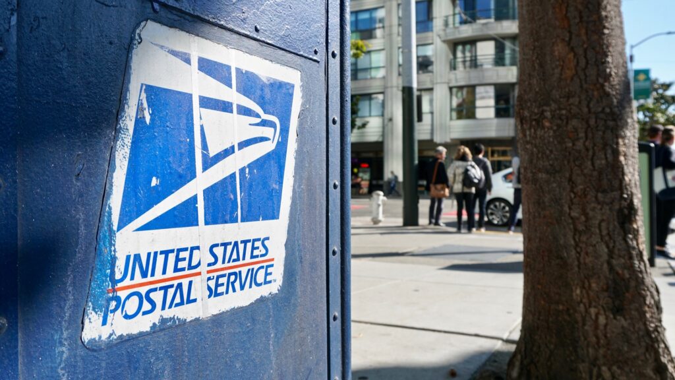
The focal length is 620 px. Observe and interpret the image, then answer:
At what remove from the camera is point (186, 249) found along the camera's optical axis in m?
1.37

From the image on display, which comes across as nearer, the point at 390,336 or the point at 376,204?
the point at 390,336

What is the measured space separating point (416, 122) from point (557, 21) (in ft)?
29.7

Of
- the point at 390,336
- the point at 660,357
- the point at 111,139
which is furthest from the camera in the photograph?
the point at 390,336

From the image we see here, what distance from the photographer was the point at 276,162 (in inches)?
65.1

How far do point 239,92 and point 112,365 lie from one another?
69 cm

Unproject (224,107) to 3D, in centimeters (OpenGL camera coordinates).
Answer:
(-27, 19, -147)

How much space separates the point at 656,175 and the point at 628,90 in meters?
5.99

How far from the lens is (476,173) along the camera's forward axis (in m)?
10.8

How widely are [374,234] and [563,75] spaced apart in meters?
7.79

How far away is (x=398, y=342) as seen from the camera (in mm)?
4117

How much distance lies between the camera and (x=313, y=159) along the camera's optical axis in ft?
6.01

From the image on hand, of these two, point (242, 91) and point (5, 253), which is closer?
point (5, 253)

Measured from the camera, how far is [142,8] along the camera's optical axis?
4.23ft

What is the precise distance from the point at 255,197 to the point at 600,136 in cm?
207

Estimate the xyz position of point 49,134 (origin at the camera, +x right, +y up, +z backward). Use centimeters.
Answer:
(-51, 10, -110)

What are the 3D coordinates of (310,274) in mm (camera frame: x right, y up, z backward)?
(-79, -248, -1830)

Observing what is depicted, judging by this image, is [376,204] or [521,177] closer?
[521,177]

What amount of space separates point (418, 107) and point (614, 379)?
32.1 ft

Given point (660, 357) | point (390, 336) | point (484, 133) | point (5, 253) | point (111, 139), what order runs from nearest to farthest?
1. point (5, 253)
2. point (111, 139)
3. point (660, 357)
4. point (390, 336)
5. point (484, 133)

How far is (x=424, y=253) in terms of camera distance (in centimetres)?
830

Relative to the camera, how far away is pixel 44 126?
1095 millimetres

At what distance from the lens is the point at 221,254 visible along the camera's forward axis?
4.83ft
